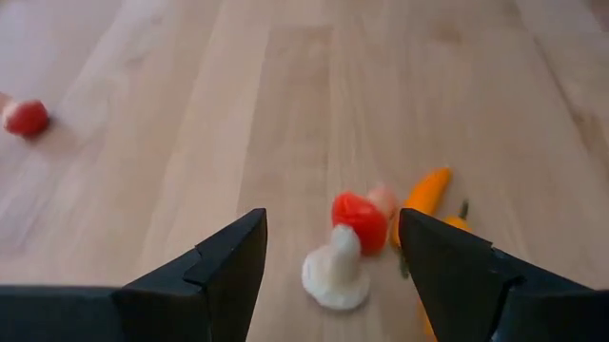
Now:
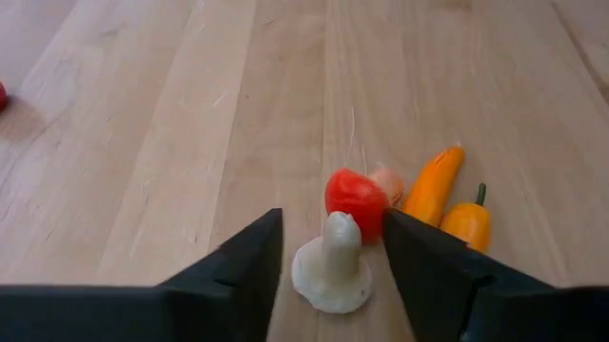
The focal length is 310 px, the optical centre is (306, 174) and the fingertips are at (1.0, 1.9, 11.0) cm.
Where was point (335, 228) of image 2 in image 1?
[339, 239]
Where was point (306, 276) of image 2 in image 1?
[314, 278]
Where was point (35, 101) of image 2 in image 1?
[73, 121]
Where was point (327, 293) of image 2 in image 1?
[331, 292]
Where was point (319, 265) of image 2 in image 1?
[325, 269]
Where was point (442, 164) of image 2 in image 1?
[431, 184]
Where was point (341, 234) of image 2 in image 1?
[343, 244]
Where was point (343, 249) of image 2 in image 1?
[344, 257]
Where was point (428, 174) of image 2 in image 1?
[419, 191]
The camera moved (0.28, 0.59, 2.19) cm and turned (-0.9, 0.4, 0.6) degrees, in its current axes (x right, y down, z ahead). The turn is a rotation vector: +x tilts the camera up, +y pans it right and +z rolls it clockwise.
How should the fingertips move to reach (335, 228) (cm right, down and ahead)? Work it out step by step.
Match in image 1: (339, 239)
Lens distortion: small
With the camera's turn undone = (339, 239) rotated by (0.9, -0.4, -0.6) degrees = (337, 234)
Parallax in y = 234 − 228 = 6 px, too small to triangulate
Depth ≈ 9.9 cm
Right of the camera = (x − centre x) × depth / focal length = (335 − 306) × 9.9 / 310 = 0.9 cm
Down from the camera = (y − centre y) × depth / focal length = (228 − 174) × 9.9 / 310 = 1.7 cm
From the fingertips = (right, down, depth) − fingertips = (0.9, 1.7, 9.9) − (1.0, 1.9, 11.0) = (-0.1, -0.2, -1.1) cm
Between the fingers? yes
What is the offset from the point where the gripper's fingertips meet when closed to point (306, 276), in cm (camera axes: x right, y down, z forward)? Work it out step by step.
Match in image 1: (314, 278)
Lens distortion: small
With the camera's turn undone = (314, 278) rotated by (0.9, -0.4, -0.6) degrees = (313, 273)
Parallax in x = 313 − 306 = 7 px, too small to triangulate
Depth ≈ 10.9 cm
Right of the camera = (x − centre x) × depth / focal length = (306 − 306) × 10.9 / 310 = 0.0 cm
Down from the camera = (y − centre y) × depth / focal length = (276 − 174) × 10.9 / 310 = 3.6 cm
From the fingertips = (right, down, depth) − fingertips = (0.0, 3.6, 10.9) − (1.0, 1.9, 11.0) = (-1.0, 1.7, -0.1) cm
Between the fingers? maybe
